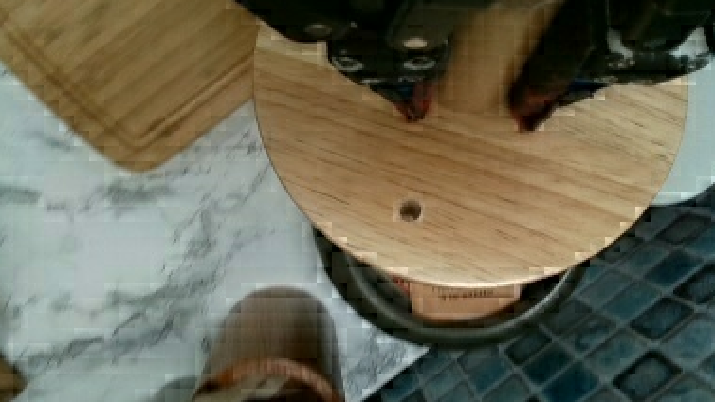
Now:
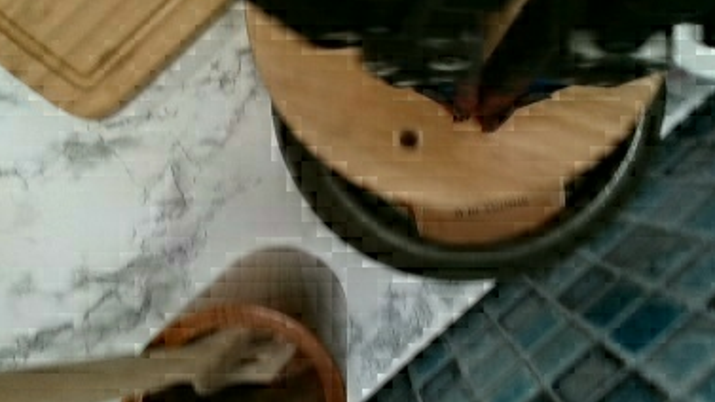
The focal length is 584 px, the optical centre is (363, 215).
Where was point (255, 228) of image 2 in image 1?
[265, 270]
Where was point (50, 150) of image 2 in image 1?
[95, 192]
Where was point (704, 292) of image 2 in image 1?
[612, 371]
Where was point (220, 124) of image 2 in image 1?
[245, 182]
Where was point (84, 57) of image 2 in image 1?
[137, 122]
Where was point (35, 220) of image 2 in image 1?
[77, 250]
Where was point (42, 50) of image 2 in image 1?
[100, 112]
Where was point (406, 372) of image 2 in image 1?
[379, 395]
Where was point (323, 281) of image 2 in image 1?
[325, 327]
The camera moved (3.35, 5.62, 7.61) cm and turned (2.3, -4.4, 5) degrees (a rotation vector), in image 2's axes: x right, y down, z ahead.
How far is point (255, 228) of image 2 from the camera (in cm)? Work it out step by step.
Match in image 1: (265, 270)
Lens distortion: small
Corrected for the turn = (265, 270) rotated by (-2.3, 4.4, -5) degrees = (316, 299)
Parallax in y = 299 - 228 = 71 px
Pixels from centre = 299 - 215 = 84 px
Depth = (focal length × move down - pixels from centre × move ahead) / parallax = (584 × 5.62 - 84 × 7.61) / 71 = (3282.08 - 639.24) / 71 = 2642.84 / 71 = 37.2 cm
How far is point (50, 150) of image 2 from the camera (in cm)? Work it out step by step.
Match in image 1: (95, 192)
Lens distortion: small
Corrected for the turn = (95, 192) rotated by (-2.3, 4.4, -5) degrees = (148, 237)
Parallax in x = 148 - 50 = 98 px
Pixels from centre = 148 - 363 = -215 px
Depth = (focal length × move right - pixels from centre × move ahead) / parallax = (584 × 3.35 - (-215) × 7.61) / 98 = (1956.4 - (-1636.15)) / 98 = 3592.55 / 98 = 36.7 cm
